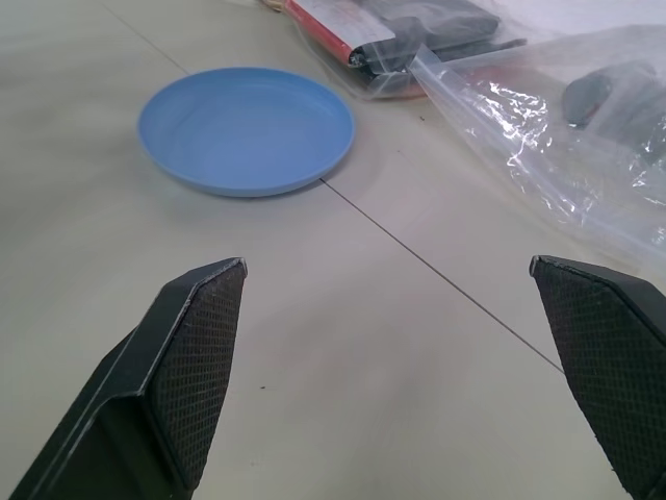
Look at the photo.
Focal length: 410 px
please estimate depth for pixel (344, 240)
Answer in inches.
13.1 in.
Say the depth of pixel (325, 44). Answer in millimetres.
469 mm.
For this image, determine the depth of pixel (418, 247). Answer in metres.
0.336 m.
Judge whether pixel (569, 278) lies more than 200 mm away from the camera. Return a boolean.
False
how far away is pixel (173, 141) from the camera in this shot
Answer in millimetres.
369 mm.
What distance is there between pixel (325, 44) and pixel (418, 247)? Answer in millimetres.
280 mm.
